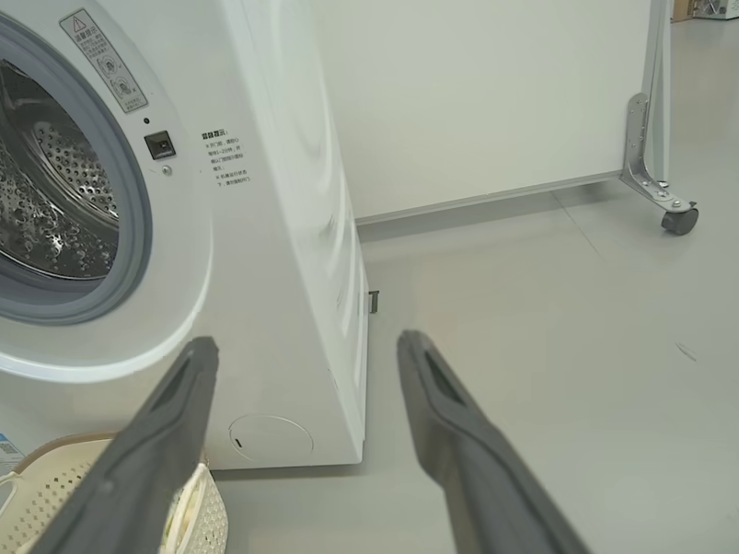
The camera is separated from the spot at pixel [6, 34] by 32.9 cm.
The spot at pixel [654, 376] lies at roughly 68.8 cm from the camera.
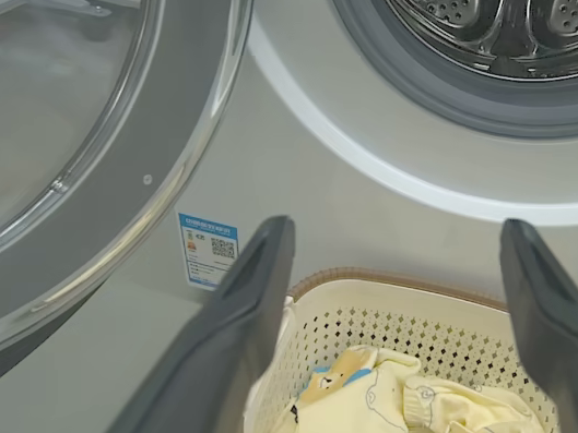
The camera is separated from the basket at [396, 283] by 52.7 cm.
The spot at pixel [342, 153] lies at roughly 47.1 cm from the camera.
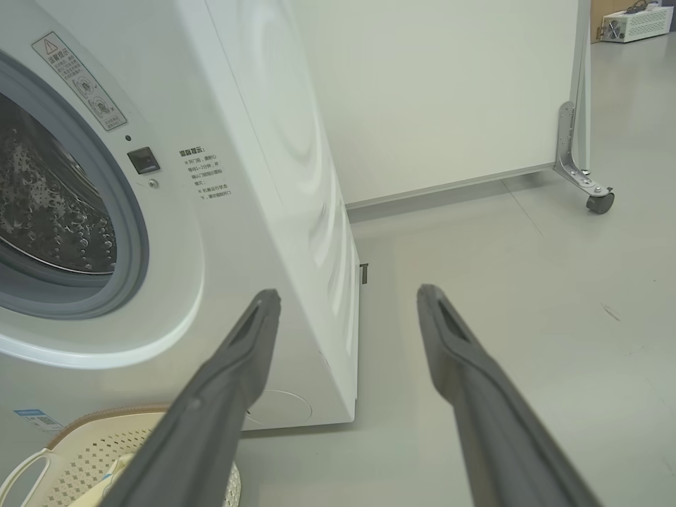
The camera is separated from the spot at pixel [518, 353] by 59.7 cm.
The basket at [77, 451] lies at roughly 53.6 cm from the camera.
